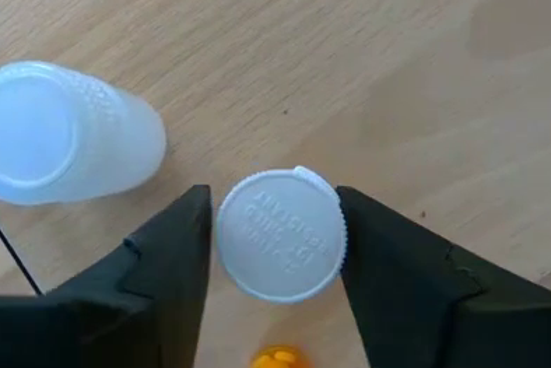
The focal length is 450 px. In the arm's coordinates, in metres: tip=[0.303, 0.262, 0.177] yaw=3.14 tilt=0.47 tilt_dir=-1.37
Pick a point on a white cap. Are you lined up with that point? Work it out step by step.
White cap: at (277, 234)
Going straight down, the gripper lands at: (280, 208)
Gap right in the picture: about 0.000 m
Gap up in the picture: about -0.005 m
Picture right, in the arm's axes = (cos(yaw), sin(yaw)) = (cos(3.14), sin(3.14)) = (-1.000, 0.002)
Picture up, in the arm's axes = (-sin(yaw), cos(yaw)) = (-0.002, -1.000)
Move = gap right * picture right + gap up * picture up = 0.000 * (-1.000, 0.002) + (-0.005) * (-0.002, -1.000) = (0.000, 0.005) m
Goal = tip + move = (0.303, 0.262) + (0.000, 0.005) = (0.303, 0.267) m
Length of the move = sqrt(0.000^2 + 0.005^2) = 0.005 m
Lined up (within 0.02 m)? 0.005 < 0.02, so yes
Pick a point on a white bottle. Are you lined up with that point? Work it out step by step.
White bottle: at (55, 136)
Going straight down, the gripper lands at: (280, 208)
Gap right in the picture: about -0.048 m
Gap up in the picture: about 0.016 m
Picture right, in the arm's axes = (cos(yaw), sin(yaw)) = (cos(3.14), sin(3.14)) = (-1.000, 0.002)
Picture up, in the arm's axes = (-sin(yaw), cos(yaw)) = (-0.002, -1.000)
Move = gap right * picture right + gap up * picture up = -0.048 * (-1.000, 0.002) + 0.016 * (-0.002, -1.000) = (0.048, -0.016) m
Goal = tip + move = (0.303, 0.262) + (0.048, -0.016) = (0.351, 0.246) m
Length of the move = sqrt(0.048^2 + (-0.016)^2) = 0.051 m
Lined up (within 0.02 m)? 0.051 >= 0.02, so no
